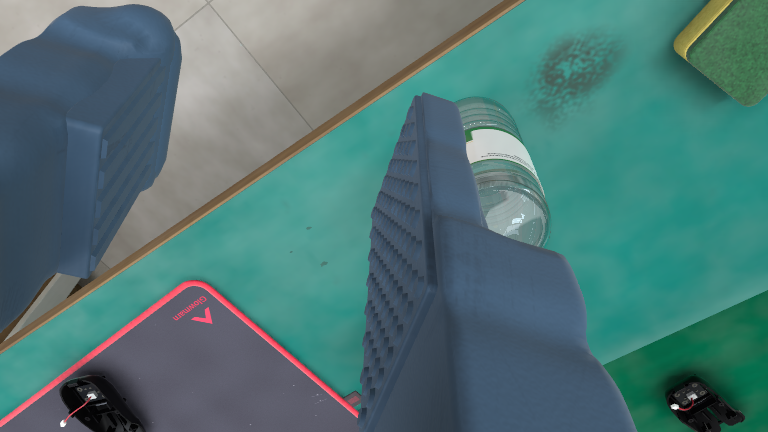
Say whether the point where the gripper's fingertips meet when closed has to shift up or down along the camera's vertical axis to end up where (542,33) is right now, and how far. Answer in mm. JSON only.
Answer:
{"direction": "up", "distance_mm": 114}

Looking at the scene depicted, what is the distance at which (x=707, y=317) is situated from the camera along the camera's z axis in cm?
59.1

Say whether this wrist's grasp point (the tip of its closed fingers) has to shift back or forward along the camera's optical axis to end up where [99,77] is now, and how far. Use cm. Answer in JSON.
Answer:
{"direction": "back", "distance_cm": 4.4}

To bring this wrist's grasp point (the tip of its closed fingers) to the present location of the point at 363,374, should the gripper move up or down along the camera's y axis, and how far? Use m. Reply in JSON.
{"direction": "down", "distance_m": 0.039}

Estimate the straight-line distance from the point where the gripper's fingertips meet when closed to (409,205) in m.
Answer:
0.040

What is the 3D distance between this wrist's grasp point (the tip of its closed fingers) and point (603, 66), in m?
0.366

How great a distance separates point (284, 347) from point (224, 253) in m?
0.114

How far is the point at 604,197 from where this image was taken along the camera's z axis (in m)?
0.516

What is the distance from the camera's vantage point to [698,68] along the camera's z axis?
0.429 meters

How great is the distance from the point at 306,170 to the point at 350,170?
0.035 meters

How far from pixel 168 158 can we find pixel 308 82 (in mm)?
343

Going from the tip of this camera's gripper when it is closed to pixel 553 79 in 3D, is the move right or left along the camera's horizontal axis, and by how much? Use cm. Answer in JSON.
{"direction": "right", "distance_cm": 12.1}

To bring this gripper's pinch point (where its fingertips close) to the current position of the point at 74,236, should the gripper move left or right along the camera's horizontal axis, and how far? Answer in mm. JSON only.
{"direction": "left", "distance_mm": 48}

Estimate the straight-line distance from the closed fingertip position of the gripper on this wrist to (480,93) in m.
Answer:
0.346

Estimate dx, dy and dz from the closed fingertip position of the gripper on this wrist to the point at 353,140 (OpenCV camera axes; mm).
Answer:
(-25, -44, 352)

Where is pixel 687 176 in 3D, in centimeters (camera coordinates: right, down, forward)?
(23.7, -3.1, 50.5)

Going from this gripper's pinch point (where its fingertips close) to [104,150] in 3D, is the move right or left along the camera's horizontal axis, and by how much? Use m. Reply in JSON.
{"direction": "left", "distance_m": 0.041}

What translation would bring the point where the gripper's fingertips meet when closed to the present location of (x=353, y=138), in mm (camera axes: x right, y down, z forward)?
(-25, -46, 351)

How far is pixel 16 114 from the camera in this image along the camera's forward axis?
3.25 inches

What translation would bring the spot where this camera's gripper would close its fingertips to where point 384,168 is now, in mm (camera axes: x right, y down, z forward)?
(-1, -24, 363)
